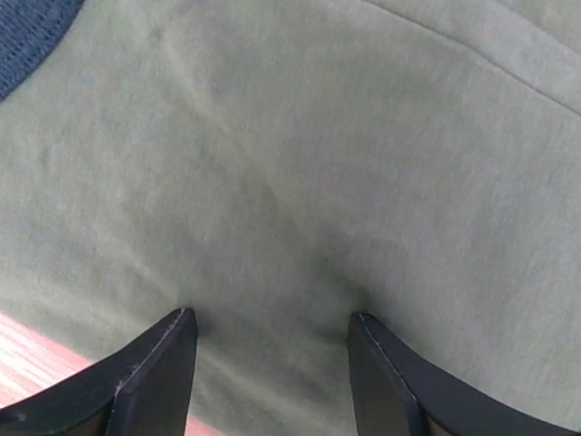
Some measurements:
1. depth from camera for point column 531, row 88
Give it in inches. Tell me briefly.
Estimated at 5.7 in.
2. depth from camera for point column 296, row 198
Give it in inches. Answer in a sentence.
Point column 296, row 198 sits about 5.9 in away.
3. Length of the straight line joining point column 20, row 236 and point column 133, row 6 in inches? Tell me briefly.
Estimated: 2.8 in.
